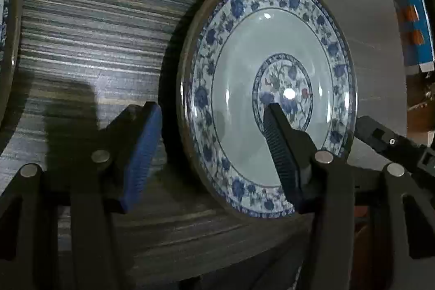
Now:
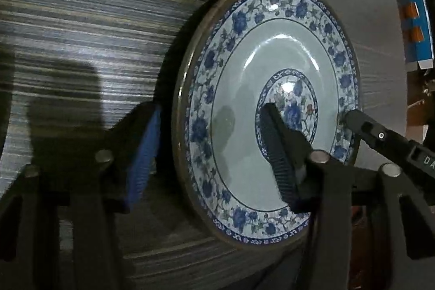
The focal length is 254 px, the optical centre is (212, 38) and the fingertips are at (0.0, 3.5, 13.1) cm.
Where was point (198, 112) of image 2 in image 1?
[200, 80]
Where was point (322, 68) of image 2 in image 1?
[316, 56]
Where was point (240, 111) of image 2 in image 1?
[239, 86]
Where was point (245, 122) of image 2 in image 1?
[243, 97]
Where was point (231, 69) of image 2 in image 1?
[230, 47]
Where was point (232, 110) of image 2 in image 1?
[231, 83]
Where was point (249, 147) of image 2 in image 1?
[247, 122]
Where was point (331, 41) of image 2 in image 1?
[324, 32]
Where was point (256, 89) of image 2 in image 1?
[253, 68]
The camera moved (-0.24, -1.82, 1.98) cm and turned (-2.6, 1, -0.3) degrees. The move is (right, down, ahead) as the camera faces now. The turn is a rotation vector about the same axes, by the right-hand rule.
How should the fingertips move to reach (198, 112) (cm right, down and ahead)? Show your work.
In image 1: (200, 80)
Lens distortion: small
Without the rotation = (200, 80) rotated by (2.6, -1, 0.3) degrees = (195, 68)
Shift in y = 68 − 112 = -44 px
Pixels from centre = 68 − 38 = 30 px
Depth = (focal length × move down − pixels from centre × move ahead) / shift = (254 × (-1.82) − 30 × 1.98) / (-44) = (-462.28 − 59.4) / (-44) = -521.68 / (-44) = 11.9 cm
Right of the camera = (x − centre x) × depth / focal length = (198 − 212) × 11.9 / 254 = -0.7 cm
Down from the camera = (y − centre y) × depth / focal length = (112 − 38) × 11.9 / 254 = 3.5 cm
From the fingertips = (right, down, depth) − fingertips = (-0.7, 3.5, 11.9) − (0.0, 3.5, 13.1) = (-0.7, 0.0, -1.2) cm
Would the fingertips close on that exact spot? yes
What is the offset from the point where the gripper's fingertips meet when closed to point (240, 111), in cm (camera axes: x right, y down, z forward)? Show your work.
In image 1: (239, 86)
Lens distortion: small
Without the rotation = (239, 86) rotated by (2.6, -1, 0.3) degrees = (234, 74)
Shift in y = 74 − 111 = -37 px
Pixels from centre = 74 − 38 = 36 px
Depth = (focal length × move down − pixels from centre × move ahead) / shift = (254 × (-1.82) − 36 × 1.98) / (-37) = (-462.28 − 71.28) / (-37) = -533.56 / (-37) = 14.4 cm
Right of the camera ≈ 1.7 cm
Down from the camera ≈ 4.3 cm
From the fingertips = (right, down, depth) − fingertips = (1.7, 4.3, 14.4) − (0.0, 3.5, 13.1) = (1.7, 0.8, 1.3) cm
Would the fingertips close on that exact spot? maybe
